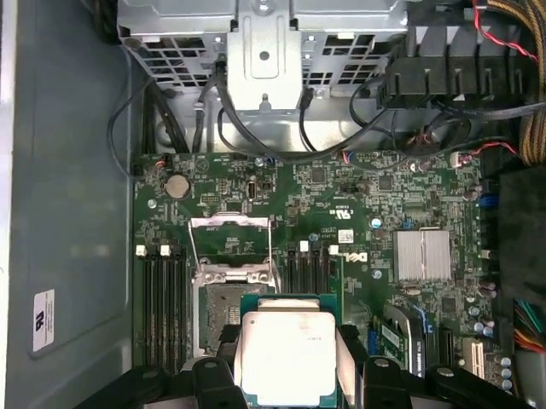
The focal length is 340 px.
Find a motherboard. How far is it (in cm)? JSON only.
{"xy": [386, 239], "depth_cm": 29.2}
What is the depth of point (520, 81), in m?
0.223
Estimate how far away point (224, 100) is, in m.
0.229
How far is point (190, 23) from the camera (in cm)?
22.3
